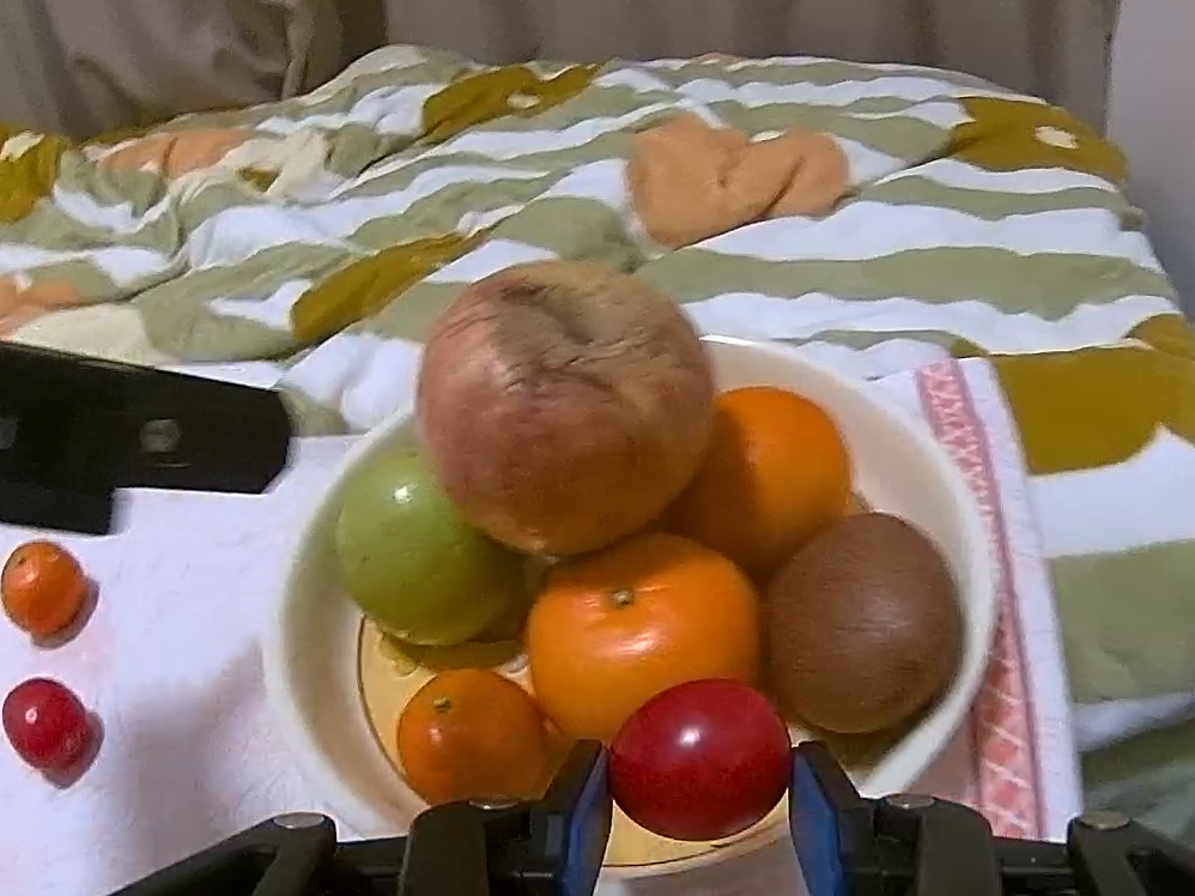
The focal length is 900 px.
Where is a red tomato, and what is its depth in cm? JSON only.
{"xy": [697, 767], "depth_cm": 13.2}
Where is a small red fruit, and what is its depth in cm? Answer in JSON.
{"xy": [46, 724], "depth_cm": 22.5}
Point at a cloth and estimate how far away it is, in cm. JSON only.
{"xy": [292, 242], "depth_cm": 80.0}
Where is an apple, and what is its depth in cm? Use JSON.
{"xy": [418, 567], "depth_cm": 22.9}
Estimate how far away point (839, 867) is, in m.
0.097
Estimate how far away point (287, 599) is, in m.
0.236
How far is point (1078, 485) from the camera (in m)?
0.423
